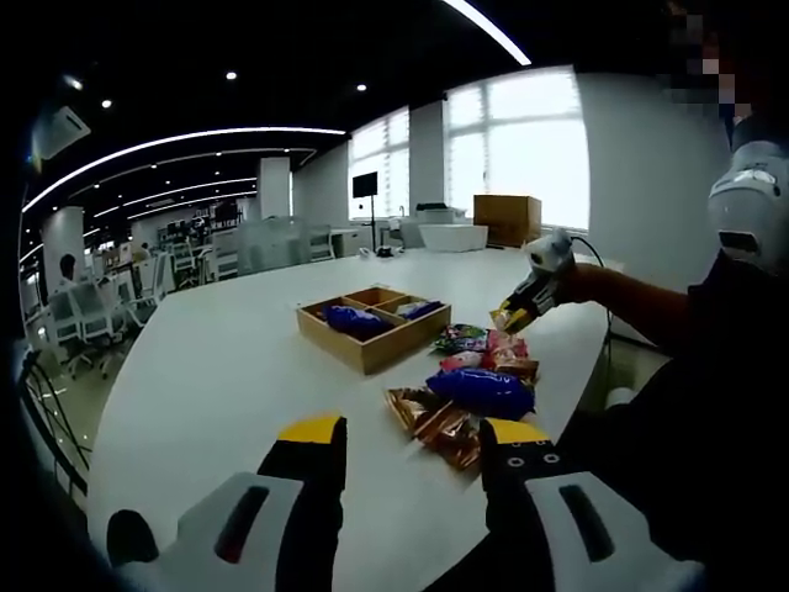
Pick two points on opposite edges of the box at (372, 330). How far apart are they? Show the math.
Physical span ~ 23.3 cm
Opposite edges: (318, 345), (450, 309)
Apparent span = sqrt((450 - 318)**2 + (345 - 309)**2) = 137 px
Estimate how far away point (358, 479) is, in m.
0.179
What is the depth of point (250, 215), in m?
5.089
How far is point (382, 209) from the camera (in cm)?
393.2
